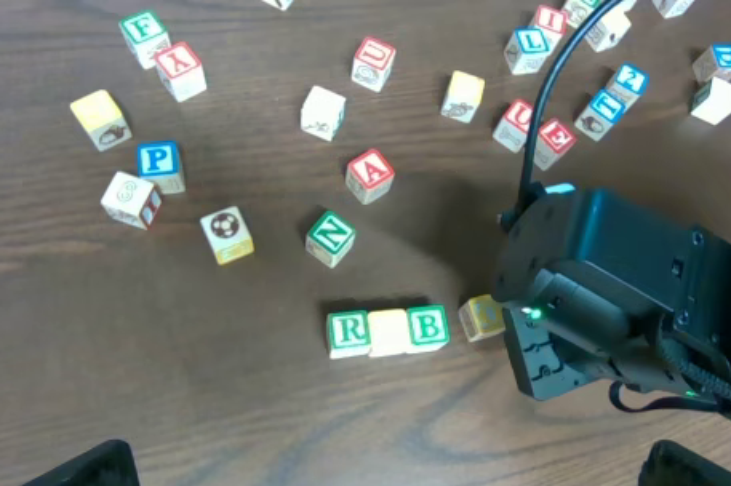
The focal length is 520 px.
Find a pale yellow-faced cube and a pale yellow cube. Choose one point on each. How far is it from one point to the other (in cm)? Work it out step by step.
Pale yellow-faced cube: at (95, 109), depth: about 41.3 cm
Pale yellow cube: at (389, 320), depth: about 38.7 cm
Gap in the image plane: about 28.9 cm
Depth gap = 41.3 - 38.7 = 2.6 cm
Total distance = sqrt(gap in the image plane^2 + depth gap^2) = sqrt(28.9^2 + 2.6^2) = 29.0 cm
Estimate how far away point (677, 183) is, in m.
0.524
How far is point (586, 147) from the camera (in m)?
0.519
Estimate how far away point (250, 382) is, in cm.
39.8
